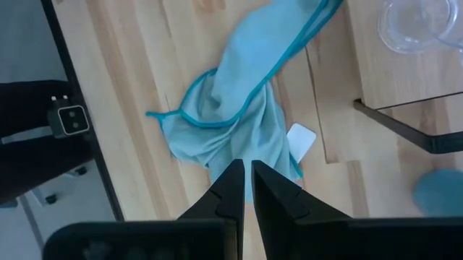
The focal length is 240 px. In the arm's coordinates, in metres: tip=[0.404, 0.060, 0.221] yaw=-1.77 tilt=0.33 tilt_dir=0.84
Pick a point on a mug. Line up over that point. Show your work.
Mug: pixel (441, 194)
Going straight down, the gripper lands at: (285, 112)
Error right in the image ≈ 0.177 m
Error up in the image ≈ -0.084 m
Image right, in the arm's axes = (cos(yaw), sin(yaw)) = (cos(-1.77), sin(-1.77)) = (-0.198, -0.980)
Image up, in the arm's axes = (-sin(yaw), cos(yaw)) = (0.980, -0.198)
Move = error right × image right + error up × image up = 0.177 × (-0.198, -0.980) + (-0.084) × (0.980, -0.198) = (-0.117, -0.157) m
New position = tip + move = (0.404, 0.060) + (-0.117, -0.157) = (0.287, -0.097) m
Distance to move = √((-0.117)² + (-0.157)²) = 0.196 m
Lined up before moving (within 0.02 m)? 0.196 ≥ 0.02, so no
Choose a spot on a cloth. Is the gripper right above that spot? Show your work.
Cloth: pixel (231, 115)
Going straight down, the gripper lands at: (285, 112)
Error right in the image ≈ -0.066 m
Error up in the image ≈ -0.002 m
Image right, in the arm's axes = (cos(yaw), sin(yaw)) = (cos(-1.77), sin(-1.77)) = (-0.198, -0.980)
Image up, in the arm's axes = (-sin(yaw), cos(yaw)) = (0.980, -0.198)
Move = error right × image right + error up × image up = -0.066 × (-0.198, -0.980) + (-0.002) × (0.980, -0.198) = (0.011, 0.065) m
New position = tip + move = (0.404, 0.060) + (0.011, 0.065) = (0.415, 0.125) m
Distance to move = √(0.011² + 0.065²) = 0.066 m
Lined up (within 0.02 m)? 0.066 ≥ 0.02, so no
